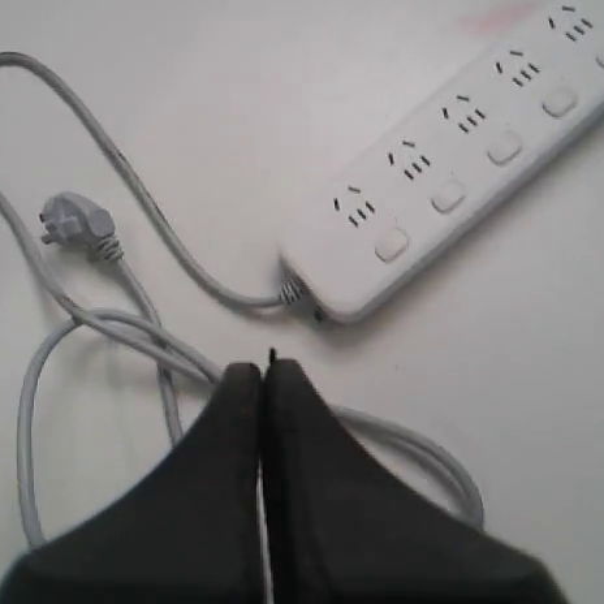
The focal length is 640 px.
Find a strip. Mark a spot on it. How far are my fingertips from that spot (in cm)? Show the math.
Where the fingertips would meet: pixel (266, 433), depth ≈ 12.0 cm
Strip: pixel (469, 149), depth ≈ 36.8 cm
Forward = object depth - fingertip depth = 36.8 - 12.0 = 24.8 cm
Right of the fingertips ≈ 11.9 cm
Down from the fingertips ≈ -9.7 cm
Straight-line distance = sqrt(forward^2 + right^2 + down^2) = sqrt(24.8^2 + 11.9^2 + (-9.7)^2) = 29.2 cm
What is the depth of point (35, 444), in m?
0.391
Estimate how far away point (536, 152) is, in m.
0.360
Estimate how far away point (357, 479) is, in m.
0.076
